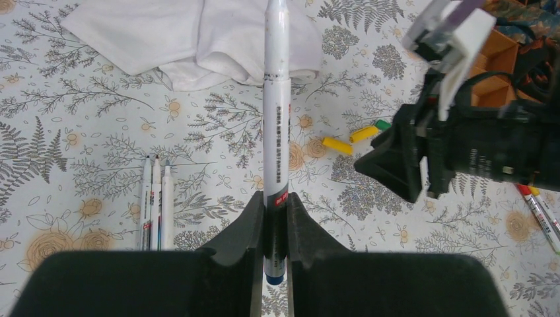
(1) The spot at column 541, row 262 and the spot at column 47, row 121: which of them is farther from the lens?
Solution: The spot at column 541, row 262.
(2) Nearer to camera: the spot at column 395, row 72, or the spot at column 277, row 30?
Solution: The spot at column 277, row 30.
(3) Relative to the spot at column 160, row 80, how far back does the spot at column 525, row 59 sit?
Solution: Around 6.6 centimeters.
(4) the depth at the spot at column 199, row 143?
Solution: Around 34.9 centimeters.
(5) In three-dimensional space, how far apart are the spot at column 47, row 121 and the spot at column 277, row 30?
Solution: Around 35.0 centimeters.
